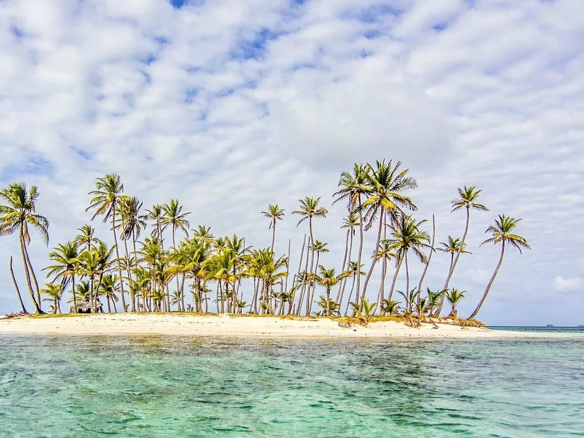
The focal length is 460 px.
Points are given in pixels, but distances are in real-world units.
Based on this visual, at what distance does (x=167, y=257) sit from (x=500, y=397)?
59504mm

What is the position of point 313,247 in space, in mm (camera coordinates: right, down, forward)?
(2942, 4916, 75226)

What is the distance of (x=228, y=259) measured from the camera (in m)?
62.6

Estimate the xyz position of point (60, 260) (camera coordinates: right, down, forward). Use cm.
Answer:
(-3081, 558, 5690)

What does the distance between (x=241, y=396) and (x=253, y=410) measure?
1.84 metres

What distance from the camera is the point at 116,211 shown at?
63491 mm

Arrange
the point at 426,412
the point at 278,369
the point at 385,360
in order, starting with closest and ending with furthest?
the point at 426,412 → the point at 278,369 → the point at 385,360

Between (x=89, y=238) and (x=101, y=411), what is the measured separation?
61635 mm

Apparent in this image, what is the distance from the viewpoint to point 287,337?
137 feet

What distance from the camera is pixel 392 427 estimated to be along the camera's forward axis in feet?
29.2

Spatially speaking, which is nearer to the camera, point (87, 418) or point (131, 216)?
point (87, 418)

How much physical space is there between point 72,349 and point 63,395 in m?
15.6

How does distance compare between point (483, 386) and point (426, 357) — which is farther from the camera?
point (426, 357)

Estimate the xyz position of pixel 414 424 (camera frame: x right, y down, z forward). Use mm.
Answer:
(2370, 4114, 9260)

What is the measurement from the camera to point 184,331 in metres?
46.5

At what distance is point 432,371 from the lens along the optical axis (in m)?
18.7

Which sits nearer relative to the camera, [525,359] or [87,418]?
[87,418]

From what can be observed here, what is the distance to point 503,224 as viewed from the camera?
65750 mm

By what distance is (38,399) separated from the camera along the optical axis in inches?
403

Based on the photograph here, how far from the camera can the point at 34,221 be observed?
51.3 m

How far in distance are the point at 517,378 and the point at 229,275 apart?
48418 mm

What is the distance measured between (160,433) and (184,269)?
56269mm

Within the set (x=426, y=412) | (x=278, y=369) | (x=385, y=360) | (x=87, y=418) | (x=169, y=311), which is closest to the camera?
(x=87, y=418)
